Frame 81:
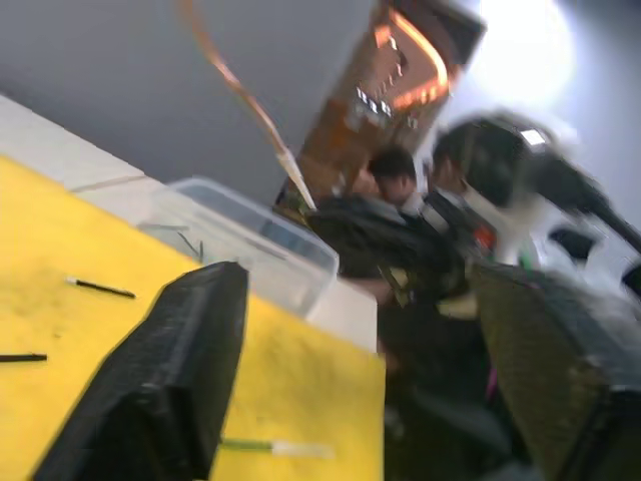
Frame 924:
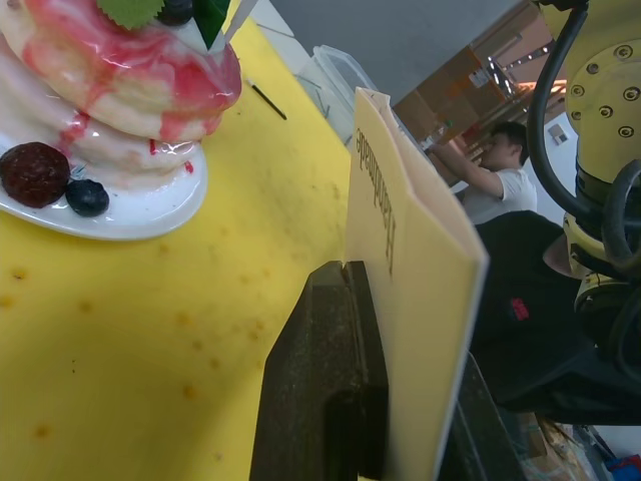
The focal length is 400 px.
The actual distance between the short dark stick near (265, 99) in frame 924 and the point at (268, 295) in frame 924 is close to 20.7 cm.
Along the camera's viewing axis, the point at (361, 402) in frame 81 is 32.4 cm out.
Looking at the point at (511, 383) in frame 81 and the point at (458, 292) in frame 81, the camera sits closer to the point at (511, 383) in frame 81.
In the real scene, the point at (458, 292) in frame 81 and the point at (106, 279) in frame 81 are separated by 25.7 cm, point to point.
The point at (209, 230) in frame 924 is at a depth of 20.4 cm.
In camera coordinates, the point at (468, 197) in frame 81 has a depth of 20.3 cm.
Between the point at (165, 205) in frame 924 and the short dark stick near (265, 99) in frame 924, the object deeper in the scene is the short dark stick near (265, 99) in frame 924.
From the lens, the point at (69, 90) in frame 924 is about 12.2 cm away.
